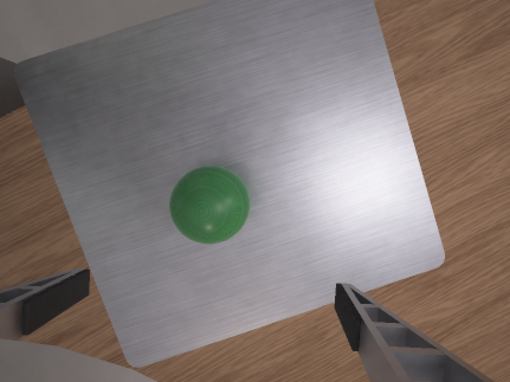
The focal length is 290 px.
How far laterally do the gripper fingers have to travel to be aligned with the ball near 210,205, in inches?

1.1 inches left

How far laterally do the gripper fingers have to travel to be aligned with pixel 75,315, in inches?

7.4 inches left

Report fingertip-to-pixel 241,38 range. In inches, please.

10.2 inches

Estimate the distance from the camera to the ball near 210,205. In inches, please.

9.3 inches

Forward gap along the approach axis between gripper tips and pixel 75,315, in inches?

7.5 inches

